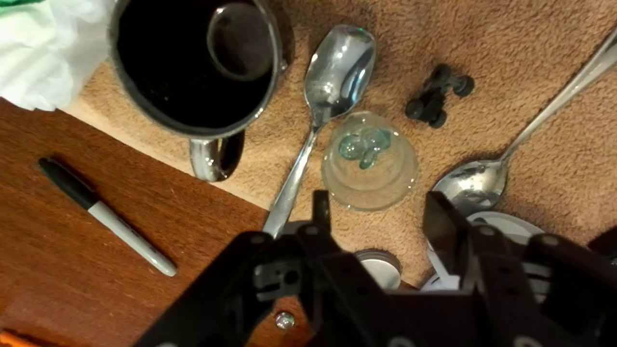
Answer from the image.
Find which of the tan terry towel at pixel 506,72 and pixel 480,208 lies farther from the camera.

pixel 480,208

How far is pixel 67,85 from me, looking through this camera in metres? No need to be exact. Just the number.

0.19

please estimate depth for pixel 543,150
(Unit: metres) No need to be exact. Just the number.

0.24

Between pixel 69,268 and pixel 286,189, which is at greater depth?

pixel 69,268

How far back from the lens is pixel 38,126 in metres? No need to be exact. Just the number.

0.27

